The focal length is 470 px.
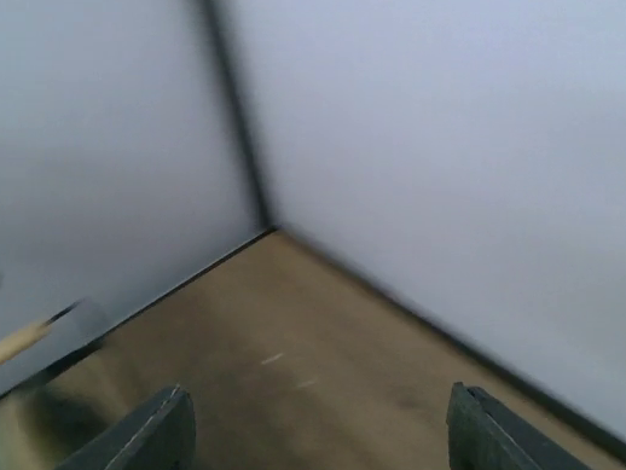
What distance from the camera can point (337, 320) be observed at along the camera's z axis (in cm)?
63.9

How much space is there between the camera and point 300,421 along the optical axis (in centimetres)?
53.1

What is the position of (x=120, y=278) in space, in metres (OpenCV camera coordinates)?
(-0.303, 0.069, 0.738)

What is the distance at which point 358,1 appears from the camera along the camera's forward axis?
1.517ft

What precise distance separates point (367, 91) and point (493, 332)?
31.5 centimetres

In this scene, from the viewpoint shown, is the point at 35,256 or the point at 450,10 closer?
the point at 450,10

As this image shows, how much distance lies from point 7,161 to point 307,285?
0.420 meters

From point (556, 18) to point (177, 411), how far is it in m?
0.366

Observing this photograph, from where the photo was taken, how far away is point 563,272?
43.8cm

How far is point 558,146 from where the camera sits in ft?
1.252

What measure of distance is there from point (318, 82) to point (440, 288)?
29.6 cm

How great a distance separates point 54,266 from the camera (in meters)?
0.661

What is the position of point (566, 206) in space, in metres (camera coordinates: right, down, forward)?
(0.218, -0.025, 0.403)

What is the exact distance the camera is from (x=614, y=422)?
475 mm

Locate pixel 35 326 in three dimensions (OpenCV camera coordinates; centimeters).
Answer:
(-25.5, 8.4, 42.8)

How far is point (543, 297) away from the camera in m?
0.472

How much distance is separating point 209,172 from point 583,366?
0.579 m

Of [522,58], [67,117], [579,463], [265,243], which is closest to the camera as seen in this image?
[579,463]

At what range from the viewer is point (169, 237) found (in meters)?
0.766

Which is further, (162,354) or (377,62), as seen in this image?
(162,354)

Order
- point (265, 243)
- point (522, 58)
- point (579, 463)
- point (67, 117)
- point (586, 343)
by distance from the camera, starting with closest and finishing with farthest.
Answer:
point (579, 463) → point (522, 58) → point (586, 343) → point (67, 117) → point (265, 243)

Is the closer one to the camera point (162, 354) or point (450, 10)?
point (450, 10)

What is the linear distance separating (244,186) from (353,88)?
1.128ft
